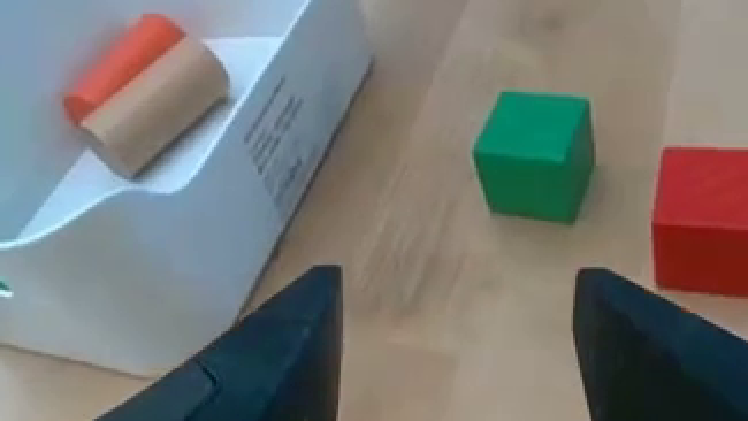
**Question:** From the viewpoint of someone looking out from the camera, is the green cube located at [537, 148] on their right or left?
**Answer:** right

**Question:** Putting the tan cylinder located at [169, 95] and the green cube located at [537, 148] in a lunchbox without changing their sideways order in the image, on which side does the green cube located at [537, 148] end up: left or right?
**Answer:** right

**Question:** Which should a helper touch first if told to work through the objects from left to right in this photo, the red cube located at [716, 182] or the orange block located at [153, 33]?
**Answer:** the orange block

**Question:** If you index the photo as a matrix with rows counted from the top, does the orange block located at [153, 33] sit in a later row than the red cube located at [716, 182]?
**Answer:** no

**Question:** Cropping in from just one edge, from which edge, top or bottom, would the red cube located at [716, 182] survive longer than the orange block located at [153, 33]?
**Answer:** top

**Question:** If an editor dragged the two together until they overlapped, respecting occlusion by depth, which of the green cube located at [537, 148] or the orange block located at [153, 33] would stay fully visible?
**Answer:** the green cube

